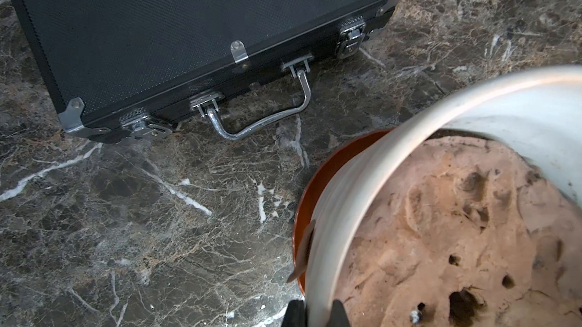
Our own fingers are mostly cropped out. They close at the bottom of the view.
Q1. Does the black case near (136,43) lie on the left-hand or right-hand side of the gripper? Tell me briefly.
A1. From what I can see, left.

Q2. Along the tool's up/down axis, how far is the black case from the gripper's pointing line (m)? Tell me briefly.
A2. Approximately 0.095 metres up.

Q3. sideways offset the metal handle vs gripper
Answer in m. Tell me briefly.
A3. It's 0.102 metres to the left.

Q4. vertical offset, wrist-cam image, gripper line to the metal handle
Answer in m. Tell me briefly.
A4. Offset is 0.040 metres up.

